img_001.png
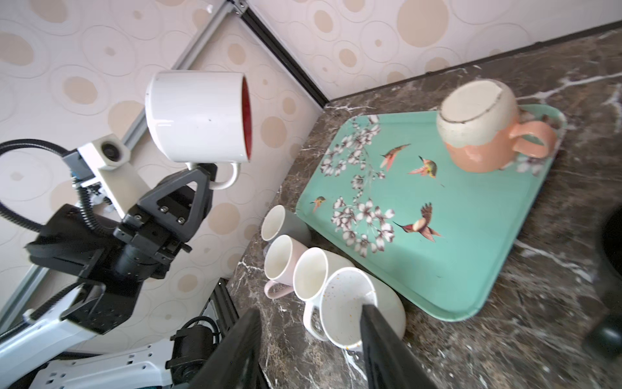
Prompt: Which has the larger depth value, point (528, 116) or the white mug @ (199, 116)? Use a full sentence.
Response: Between point (528, 116) and the white mug @ (199, 116), the greater distance from the camera belongs to point (528, 116).

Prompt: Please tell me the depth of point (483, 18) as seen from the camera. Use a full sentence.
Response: Looking through the camera, point (483, 18) is about 39.3 centimeters away.

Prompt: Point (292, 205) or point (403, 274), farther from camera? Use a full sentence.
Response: Of point (292, 205) and point (403, 274), the one farther from the camera is point (292, 205).

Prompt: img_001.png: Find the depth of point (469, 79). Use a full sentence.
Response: Relative to the camera, point (469, 79) sits at a depth of 41.8 centimeters.

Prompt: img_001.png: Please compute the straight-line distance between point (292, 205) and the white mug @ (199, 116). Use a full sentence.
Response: A string stretched from point (292, 205) to the white mug @ (199, 116) would measure 48.0 centimeters.

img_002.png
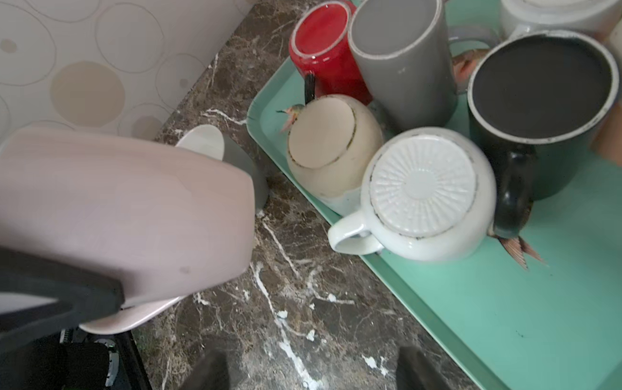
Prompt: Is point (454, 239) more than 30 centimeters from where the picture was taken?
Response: no

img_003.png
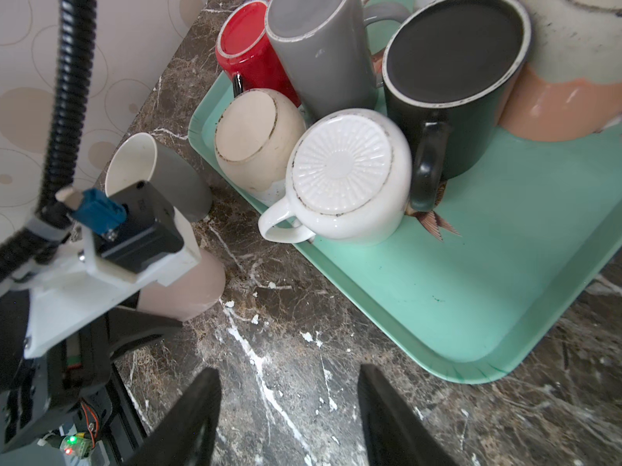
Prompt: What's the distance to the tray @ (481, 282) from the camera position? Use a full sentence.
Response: The distance from the camera to the tray @ (481, 282) comes out to 21.8 centimeters.

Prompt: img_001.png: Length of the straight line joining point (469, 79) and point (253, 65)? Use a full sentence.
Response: Going straight from point (469, 79) to point (253, 65) covers 61.4 centimeters.

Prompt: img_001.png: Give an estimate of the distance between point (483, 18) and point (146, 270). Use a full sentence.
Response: Measured in 3D, the distance from point (483, 18) to point (146, 270) is 66.7 centimeters.

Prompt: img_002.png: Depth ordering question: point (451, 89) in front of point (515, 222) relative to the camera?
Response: no

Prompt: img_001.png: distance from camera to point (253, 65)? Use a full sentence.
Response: The image puts point (253, 65) at a depth of 71.8 centimeters.

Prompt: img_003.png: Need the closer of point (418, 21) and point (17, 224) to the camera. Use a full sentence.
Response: Looking at point (418, 21) and point (17, 224), the camera sits closer to point (418, 21).

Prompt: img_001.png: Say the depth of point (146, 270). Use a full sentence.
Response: Along the camera's viewing axis, point (146, 270) is 28.3 centimeters out.

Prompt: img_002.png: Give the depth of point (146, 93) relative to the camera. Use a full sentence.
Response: Relative to the camera, point (146, 93) sits at a depth of 58.5 centimeters.

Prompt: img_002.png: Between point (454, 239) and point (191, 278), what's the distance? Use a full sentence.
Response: Taking depth into account, point (454, 239) and point (191, 278) are 15.7 centimeters apart.

